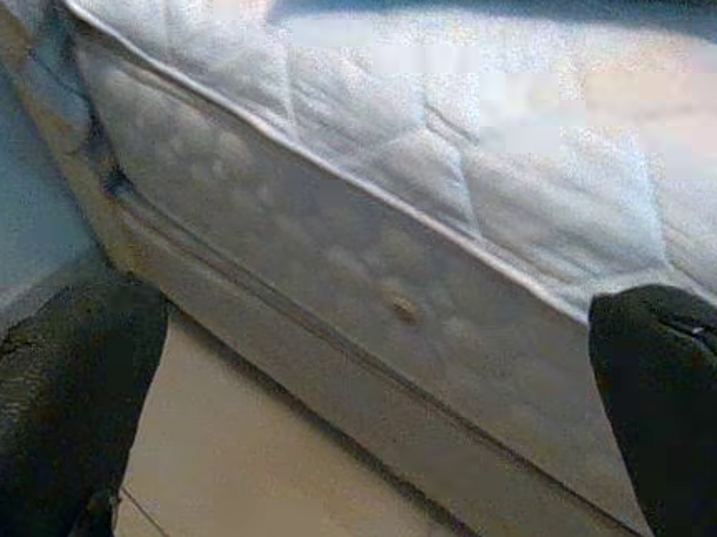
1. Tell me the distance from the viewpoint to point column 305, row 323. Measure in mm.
Approx. 772mm.
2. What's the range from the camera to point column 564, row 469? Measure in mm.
Approx. 573mm.
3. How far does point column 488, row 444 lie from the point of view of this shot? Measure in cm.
Approx. 64.2cm.
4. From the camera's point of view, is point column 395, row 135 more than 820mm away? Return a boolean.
False
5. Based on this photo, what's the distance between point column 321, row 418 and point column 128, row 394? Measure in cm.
Approx. 91.4cm.
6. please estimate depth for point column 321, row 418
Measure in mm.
Approx. 975mm.
